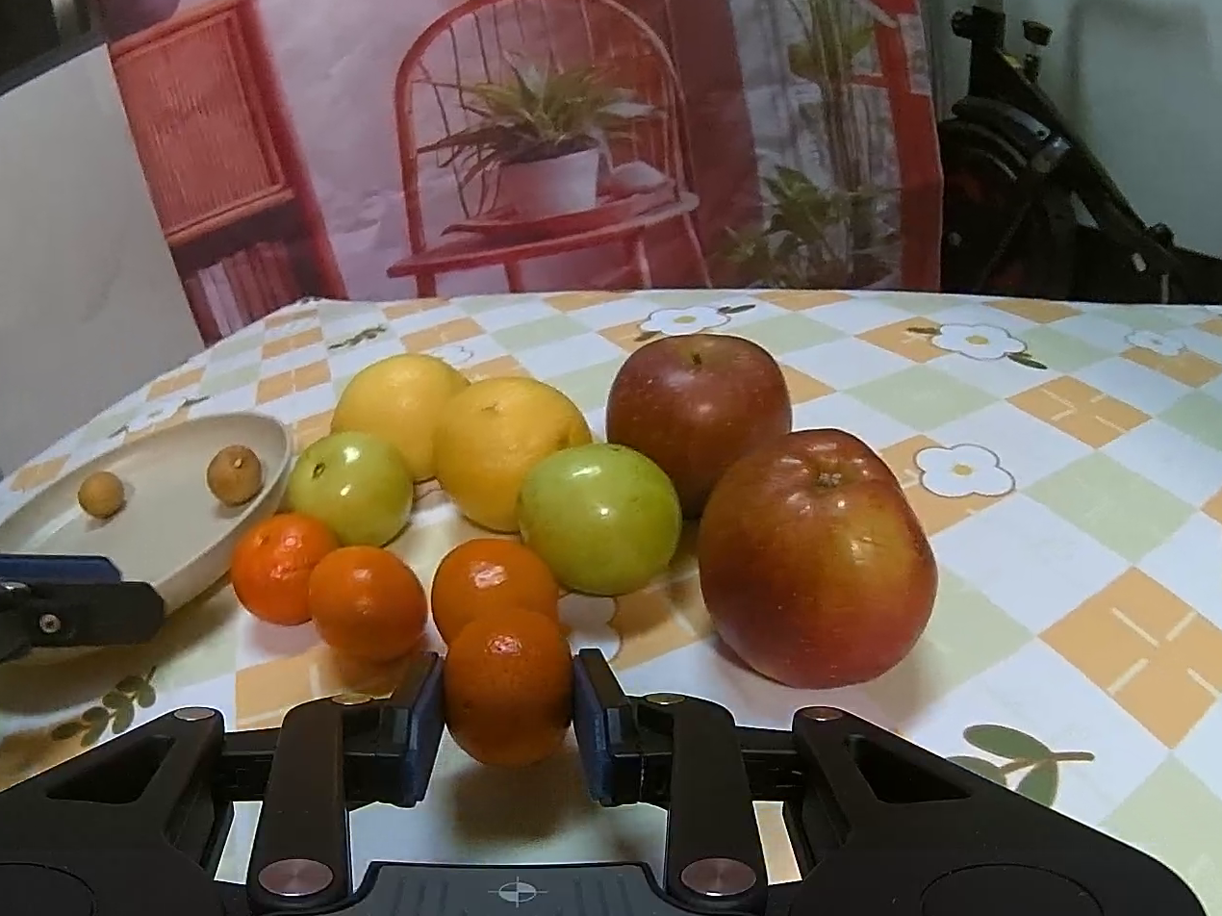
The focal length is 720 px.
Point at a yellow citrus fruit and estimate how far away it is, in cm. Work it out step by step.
Position in the image: (496, 427)
Edges: (453, 499), (548, 385)
Apparent span = √((548 − 453)² + (499 − 385)²) = 148 px
Physical span ≈ 5.2 cm
Depth = focal length × physical span / apparent span = 720 × 5.2 / 148 = 25.3 cm
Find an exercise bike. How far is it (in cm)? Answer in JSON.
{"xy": [1020, 170], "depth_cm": 88.5}
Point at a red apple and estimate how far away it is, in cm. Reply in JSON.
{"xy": [817, 566], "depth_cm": 14.6}
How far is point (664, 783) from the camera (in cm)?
9.5
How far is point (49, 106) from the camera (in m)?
0.925
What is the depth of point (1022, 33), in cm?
77.5
